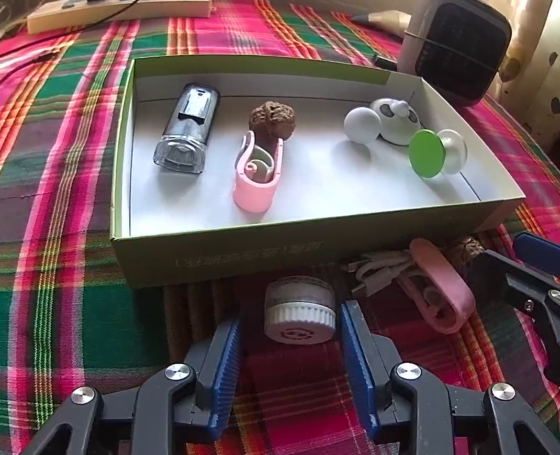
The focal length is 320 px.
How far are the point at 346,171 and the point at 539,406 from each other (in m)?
0.192

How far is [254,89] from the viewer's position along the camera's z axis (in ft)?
0.721

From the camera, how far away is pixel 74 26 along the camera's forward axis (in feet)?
0.933

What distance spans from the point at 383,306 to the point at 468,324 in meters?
0.054

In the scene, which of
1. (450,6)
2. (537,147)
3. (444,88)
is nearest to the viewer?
(450,6)

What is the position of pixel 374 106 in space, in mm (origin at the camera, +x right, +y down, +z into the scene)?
(71, -92, 225)

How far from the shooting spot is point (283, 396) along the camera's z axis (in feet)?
0.366

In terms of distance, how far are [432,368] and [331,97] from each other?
208mm

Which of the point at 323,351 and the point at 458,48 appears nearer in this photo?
the point at 323,351

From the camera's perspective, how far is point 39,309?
10.7 centimetres

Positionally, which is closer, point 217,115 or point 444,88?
point 217,115

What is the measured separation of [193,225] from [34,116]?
16.2 cm

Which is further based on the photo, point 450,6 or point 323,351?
point 450,6

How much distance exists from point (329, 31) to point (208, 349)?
0.445 meters

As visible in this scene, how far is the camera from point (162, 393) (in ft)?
0.228

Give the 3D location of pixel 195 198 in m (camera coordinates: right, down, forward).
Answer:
(-0.042, -0.014, 0.157)

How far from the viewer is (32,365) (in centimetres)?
9.3

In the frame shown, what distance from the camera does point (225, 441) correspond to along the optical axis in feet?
0.317

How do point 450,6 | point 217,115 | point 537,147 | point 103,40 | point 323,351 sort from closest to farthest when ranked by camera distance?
point 323,351 → point 217,115 → point 450,6 → point 103,40 → point 537,147

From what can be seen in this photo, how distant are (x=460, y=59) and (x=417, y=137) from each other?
16.8cm

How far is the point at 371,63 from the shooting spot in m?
0.341

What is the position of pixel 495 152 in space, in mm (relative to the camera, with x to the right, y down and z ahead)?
(229, -81, 281)

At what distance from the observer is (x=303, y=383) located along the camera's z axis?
0.381 feet
